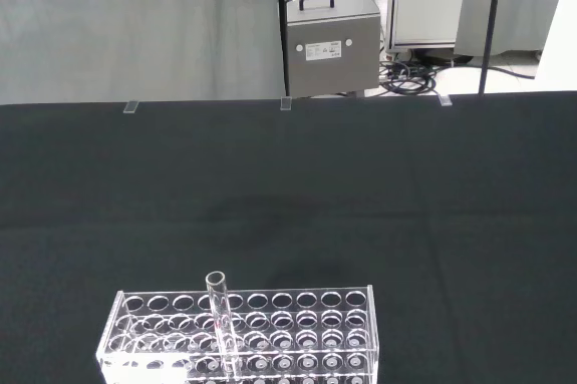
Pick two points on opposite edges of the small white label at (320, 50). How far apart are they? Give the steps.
Physical span ≈ 12.1 cm
Edges: (306, 52), (340, 49)
Apparent span = sqrt((340 - 306)^2 + (52 - 49)^2) = 34 px
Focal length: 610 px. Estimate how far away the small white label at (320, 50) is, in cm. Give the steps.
Distance = focal length * physical span / apparent span = 610 * 12.1 / 34 = 217.1 cm
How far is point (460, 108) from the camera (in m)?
1.032
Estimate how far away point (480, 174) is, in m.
0.881
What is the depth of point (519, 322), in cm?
66.6
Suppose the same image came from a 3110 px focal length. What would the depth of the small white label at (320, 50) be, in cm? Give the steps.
Distance = focal length * physical span / apparent span = 3110 * 12.1 / 34 = 1106.8 cm
